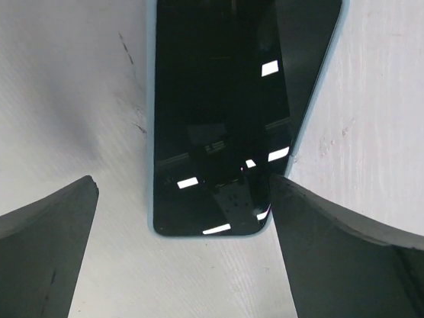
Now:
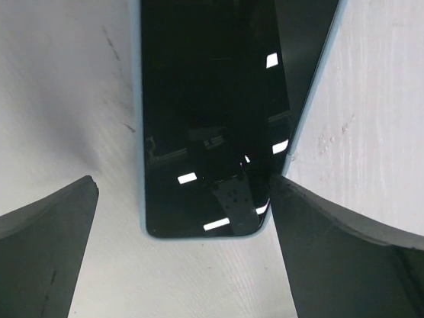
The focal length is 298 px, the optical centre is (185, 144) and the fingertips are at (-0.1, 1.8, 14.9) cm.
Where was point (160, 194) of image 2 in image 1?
[167, 193]
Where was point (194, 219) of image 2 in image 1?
[197, 218]
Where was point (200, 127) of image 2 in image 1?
[202, 132]
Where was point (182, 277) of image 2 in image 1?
[186, 276]
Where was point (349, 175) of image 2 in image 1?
[349, 177]
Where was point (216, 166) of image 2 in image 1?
[217, 171]
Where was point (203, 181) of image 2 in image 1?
[204, 184]
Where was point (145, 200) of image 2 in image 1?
[153, 198]
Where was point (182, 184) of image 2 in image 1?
[182, 188]
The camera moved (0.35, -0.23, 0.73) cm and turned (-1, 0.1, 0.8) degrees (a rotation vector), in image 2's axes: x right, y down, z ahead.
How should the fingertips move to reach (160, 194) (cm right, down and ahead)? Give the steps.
In image 1: (167, 193)
Lens distortion: small
Without the rotation = (167, 193) rotated by (1, -0.1, -0.8) degrees = (167, 188)
Shift in x = 167 - 160 = 7 px, too small to triangulate
Depth by eye: about 15.8 cm
Right of the camera = (x - centre x) * depth / focal length = (160 - 185) * 15.8 / 298 = -1.3 cm
Down from the camera = (y - centre y) * depth / focal length = (194 - 144) * 15.8 / 298 = 2.7 cm
From the fingertips = (right, down, depth) - fingertips = (-1.3, 2.7, 15.8) - (-0.1, 1.8, 14.9) = (-1.2, 0.9, 0.9) cm
Would the fingertips close on that exact spot? maybe
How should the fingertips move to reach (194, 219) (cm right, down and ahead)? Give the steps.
In image 1: (197, 218)
Lens distortion: small
Without the rotation = (197, 218) rotated by (1, -0.1, -0.8) degrees = (197, 212)
Shift in y = 212 - 219 = -7 px, too small to triangulate
Depth by eye: about 17.1 cm
Right of the camera = (x - centre x) * depth / focal length = (194 - 185) * 17.1 / 298 = 0.5 cm
Down from the camera = (y - centre y) * depth / focal length = (219 - 144) * 17.1 / 298 = 4.3 cm
From the fingertips = (right, down, depth) - fingertips = (0.5, 4.3, 17.1) - (-0.1, 1.8, 14.9) = (0.6, 2.5, 2.2) cm
Would the fingertips close on that exact spot? no
